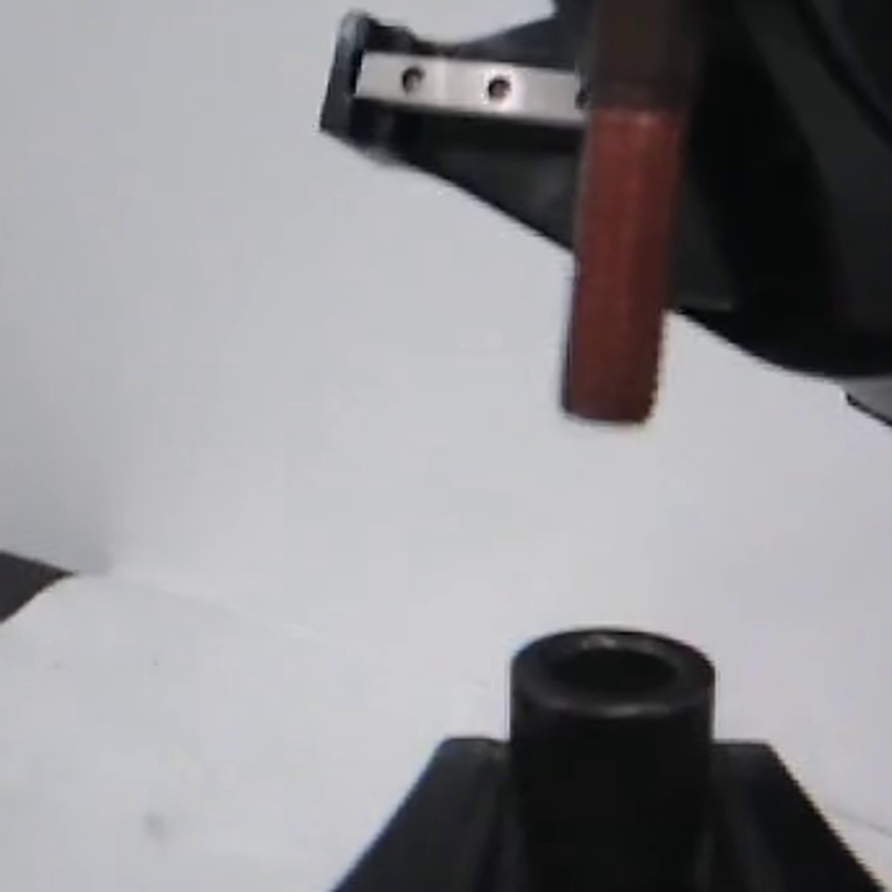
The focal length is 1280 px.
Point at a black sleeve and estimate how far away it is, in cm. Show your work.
Position in the image: (609, 817)
Opposite edges: (518, 849), (700, 849)
Span in the image = 700 − 518 = 182 px
True span ≈ 1.5 cm
Distance = focal length × true span ÷ span in the image = 1280 × 1.5 ÷ 182 = 10.5 cm
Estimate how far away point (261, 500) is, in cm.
77.4
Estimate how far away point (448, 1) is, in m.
0.65
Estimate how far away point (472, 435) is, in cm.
72.0
